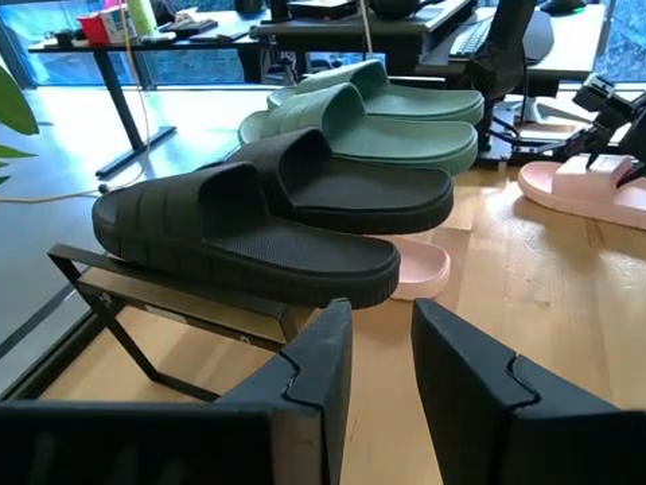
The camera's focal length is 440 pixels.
**Question:** Compute the depth of the spot at (238, 305) in camera coordinates. [cm] No need to be exact.
**Answer:** about 27 cm

**Question:** What is the Euclidean distance between the spot at (42, 266) and the spot at (318, 186)? [cm] No need to be exact.
**Answer:** about 224 cm

**Question:** Tell me: the spot at (529, 39) or the spot at (318, 186), which is nearer the camera?
**Answer:** the spot at (318, 186)

**Question:** Tell me the distance from the viewpoint to the spot at (475, 376). [cm] No need to be exact.
**Answer:** about 7 cm

**Question:** How far off is the spot at (194, 120) from whoever took this picture? [cm] No need to be exact.
**Answer:** about 356 cm

**Question:** is the spot at (264, 119) nearer to camera compared to the spot at (42, 266)
**Answer:** yes

